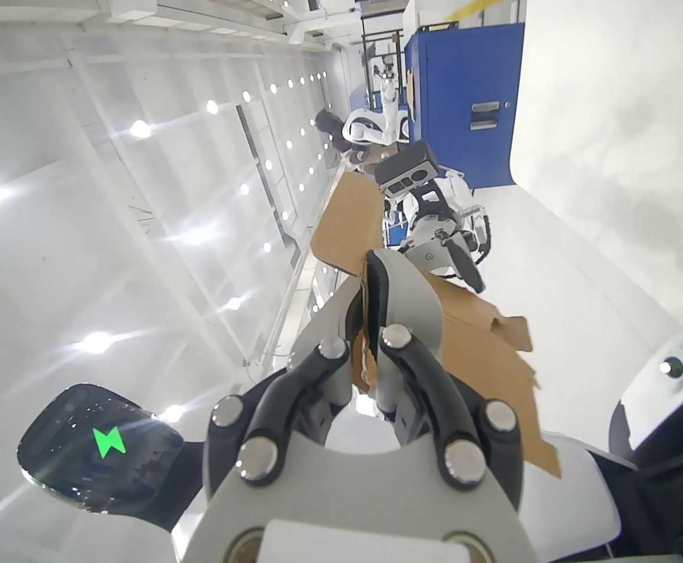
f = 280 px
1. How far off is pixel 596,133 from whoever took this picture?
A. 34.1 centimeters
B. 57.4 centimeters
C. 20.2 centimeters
A
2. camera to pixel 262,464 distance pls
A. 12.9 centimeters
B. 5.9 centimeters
B
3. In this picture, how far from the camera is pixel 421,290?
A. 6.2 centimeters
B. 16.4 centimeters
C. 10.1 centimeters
C
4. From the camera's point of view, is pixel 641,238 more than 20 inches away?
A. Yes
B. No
B
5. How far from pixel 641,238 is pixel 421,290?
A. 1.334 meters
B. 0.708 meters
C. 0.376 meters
C
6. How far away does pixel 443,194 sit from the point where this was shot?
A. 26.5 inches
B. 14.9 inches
B
